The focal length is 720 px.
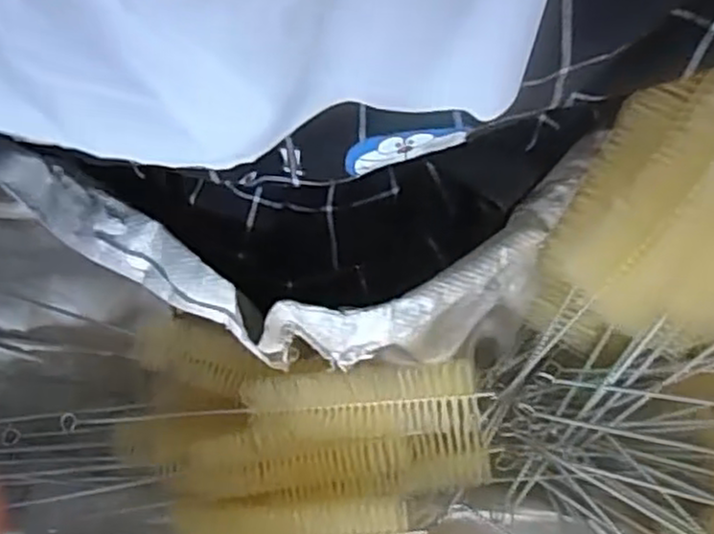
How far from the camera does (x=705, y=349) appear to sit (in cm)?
34.1

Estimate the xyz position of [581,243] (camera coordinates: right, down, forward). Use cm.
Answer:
(10.1, -0.9, 35.2)

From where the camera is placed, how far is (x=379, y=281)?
14.82 inches

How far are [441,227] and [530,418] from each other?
122 mm

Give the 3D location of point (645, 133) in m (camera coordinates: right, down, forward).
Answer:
(0.122, -0.056, 0.338)

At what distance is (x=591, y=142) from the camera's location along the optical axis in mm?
381

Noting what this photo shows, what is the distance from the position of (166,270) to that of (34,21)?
191mm

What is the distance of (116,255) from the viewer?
37.4 centimetres

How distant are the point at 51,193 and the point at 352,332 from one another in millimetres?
187

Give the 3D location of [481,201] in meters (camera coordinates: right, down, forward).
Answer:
(0.060, -0.031, 0.377)

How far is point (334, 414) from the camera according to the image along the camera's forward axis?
1.176 ft

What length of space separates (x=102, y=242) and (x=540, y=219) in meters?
0.221

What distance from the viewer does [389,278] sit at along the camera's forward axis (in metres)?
0.375

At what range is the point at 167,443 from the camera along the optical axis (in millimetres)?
382

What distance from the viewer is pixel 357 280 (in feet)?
1.233

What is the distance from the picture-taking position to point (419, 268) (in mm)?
373
